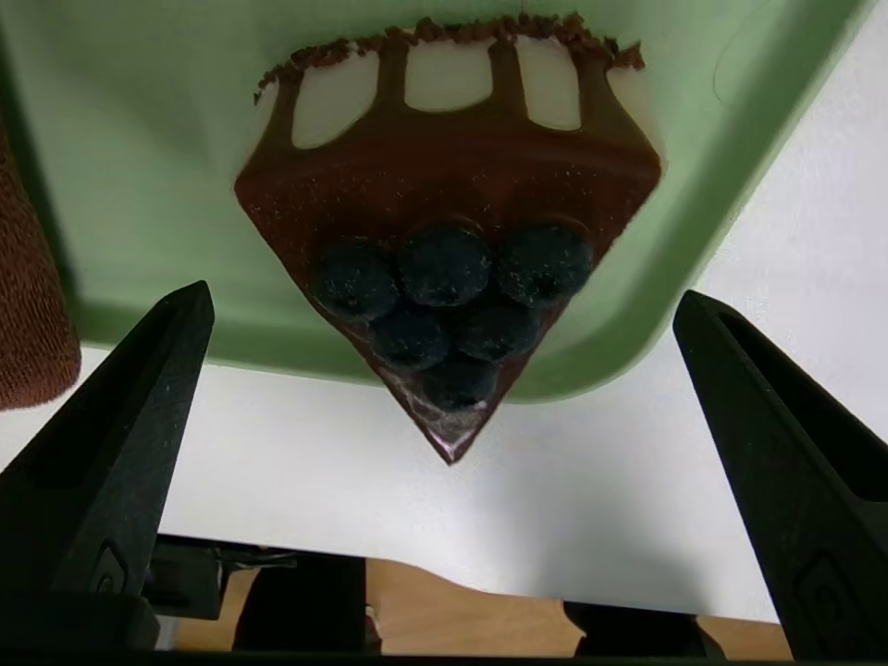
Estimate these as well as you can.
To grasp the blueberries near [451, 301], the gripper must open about 0.6 in.
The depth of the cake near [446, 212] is 3.8 in.
